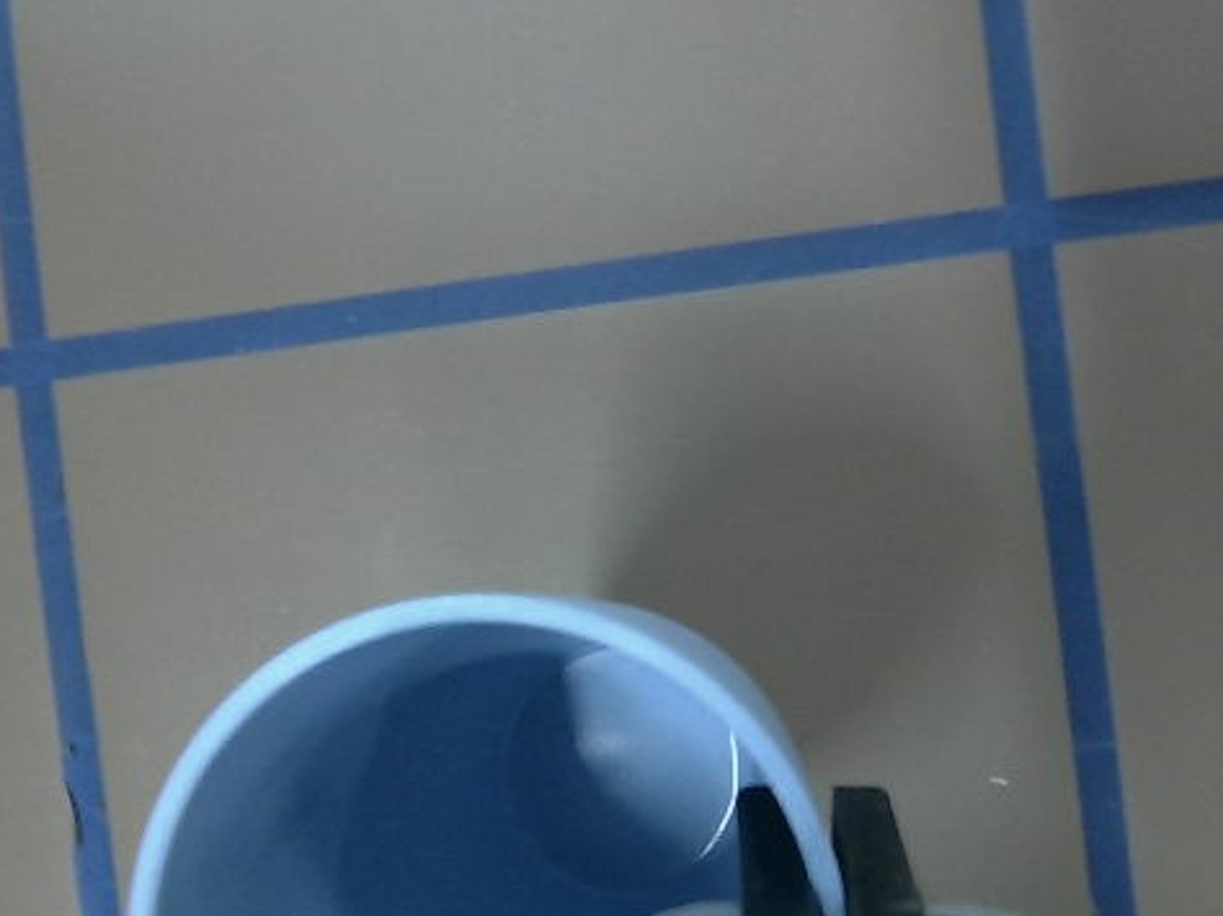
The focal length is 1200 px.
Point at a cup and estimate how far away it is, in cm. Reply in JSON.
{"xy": [439, 847], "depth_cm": 20.9}
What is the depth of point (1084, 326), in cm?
26.4
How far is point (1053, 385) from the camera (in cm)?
26.4
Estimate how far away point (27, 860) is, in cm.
28.6
